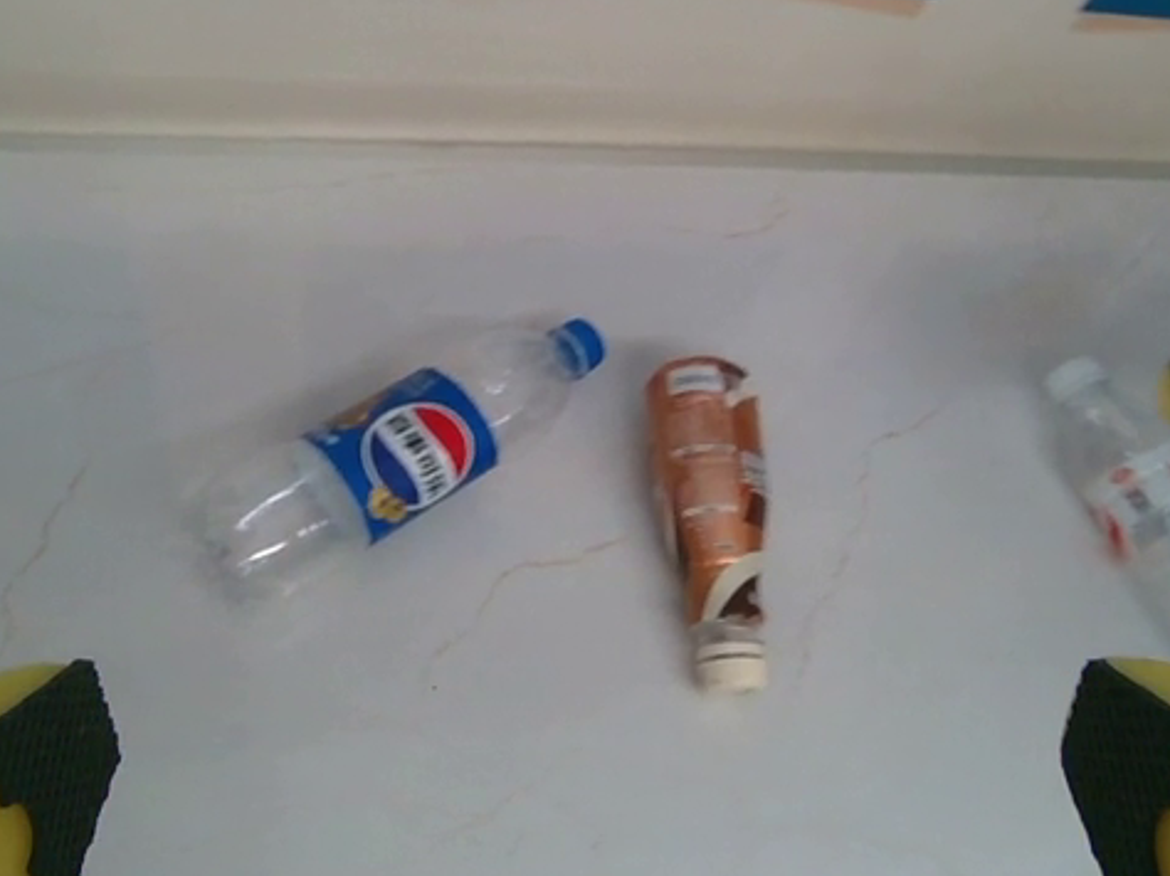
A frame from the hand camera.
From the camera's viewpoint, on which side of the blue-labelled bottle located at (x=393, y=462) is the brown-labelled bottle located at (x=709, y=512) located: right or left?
right

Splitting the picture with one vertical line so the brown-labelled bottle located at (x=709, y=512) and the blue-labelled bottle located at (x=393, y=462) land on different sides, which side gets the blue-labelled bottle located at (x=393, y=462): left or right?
left

